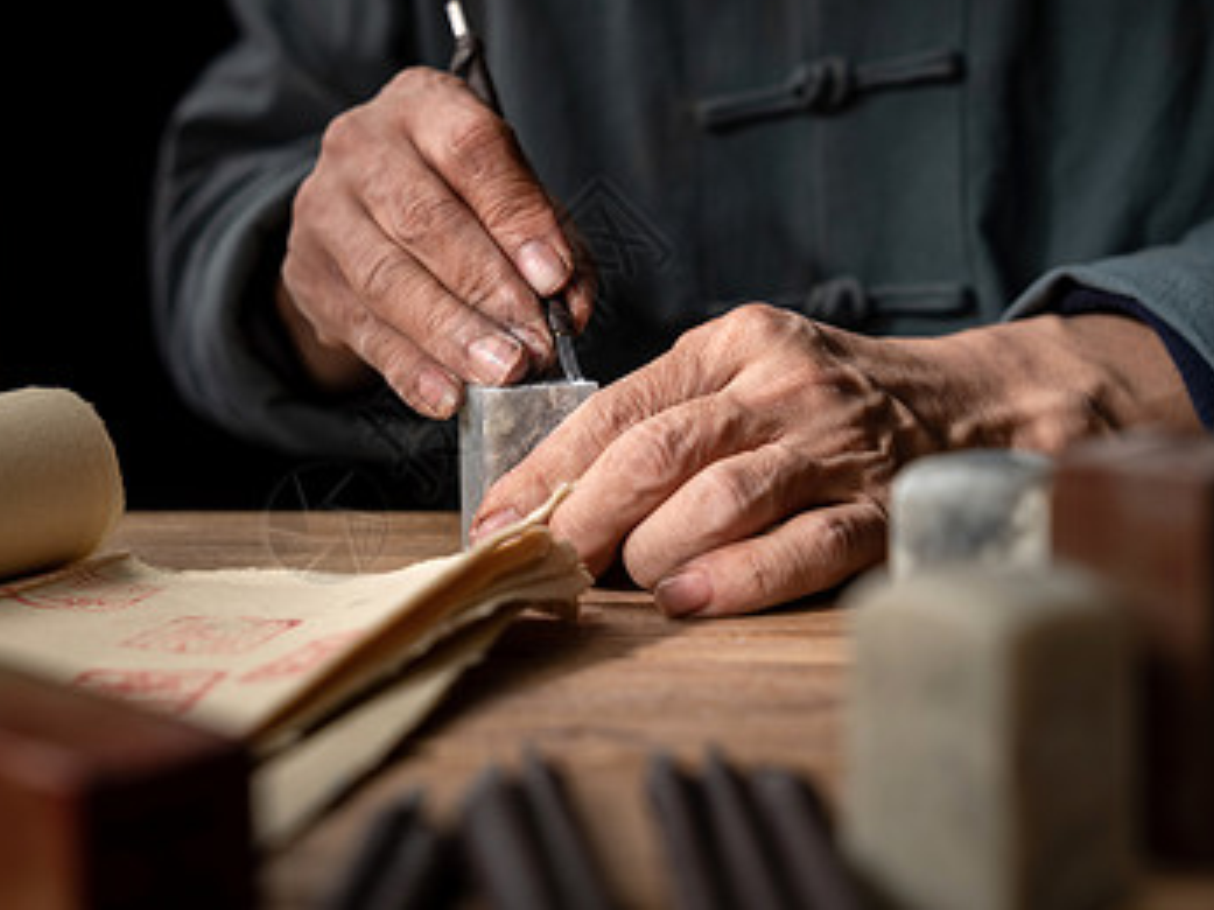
what is distance of the stone seal blank seen at [970, 512] to the camera -> 56.5 centimetres
